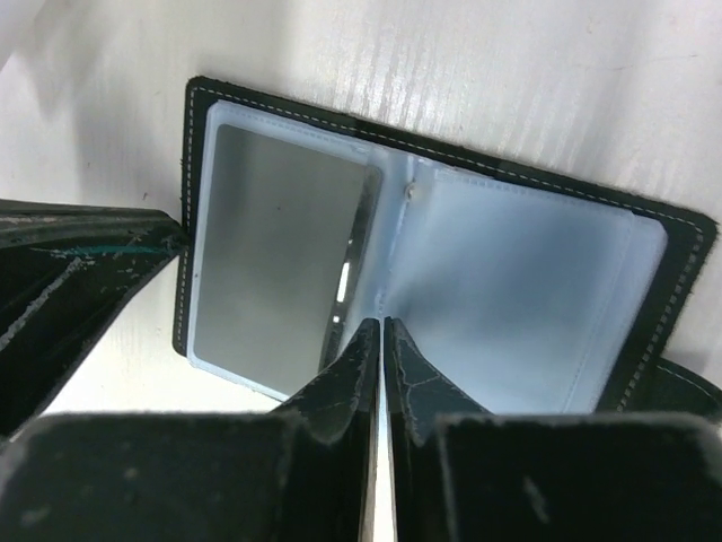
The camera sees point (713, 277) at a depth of 124 millimeters.
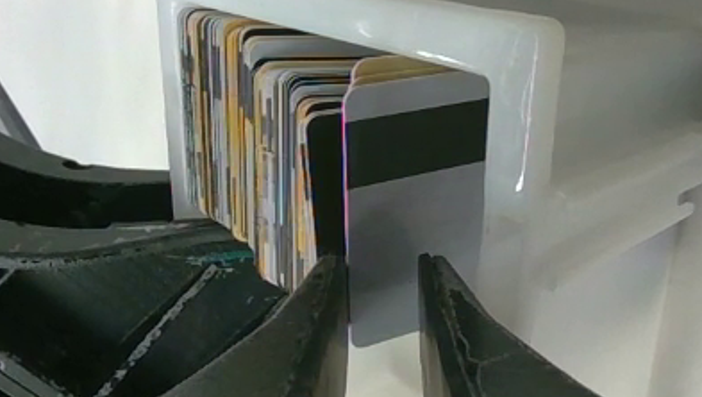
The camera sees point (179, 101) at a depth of 199 millimeters.
